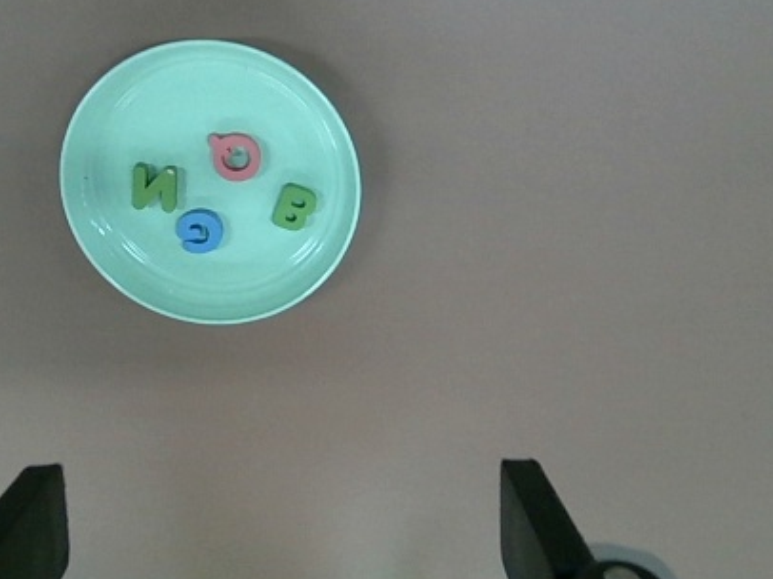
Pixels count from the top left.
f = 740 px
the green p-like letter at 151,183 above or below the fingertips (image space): above
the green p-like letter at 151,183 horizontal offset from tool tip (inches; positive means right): -4.3
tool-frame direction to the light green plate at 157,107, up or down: up
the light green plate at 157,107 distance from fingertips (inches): 14.3
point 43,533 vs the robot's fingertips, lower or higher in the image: lower
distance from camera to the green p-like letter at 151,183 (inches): 19.8
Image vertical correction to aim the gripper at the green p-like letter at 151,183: up
